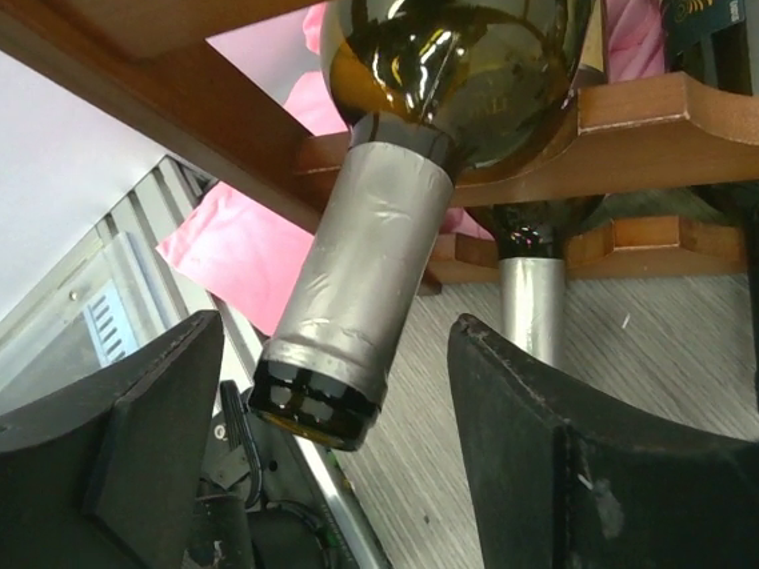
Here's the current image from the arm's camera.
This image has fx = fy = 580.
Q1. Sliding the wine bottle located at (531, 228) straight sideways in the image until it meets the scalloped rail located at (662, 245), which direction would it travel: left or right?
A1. Right.

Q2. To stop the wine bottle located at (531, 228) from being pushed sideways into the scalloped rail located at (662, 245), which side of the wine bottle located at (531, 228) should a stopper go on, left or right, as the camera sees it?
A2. Right.

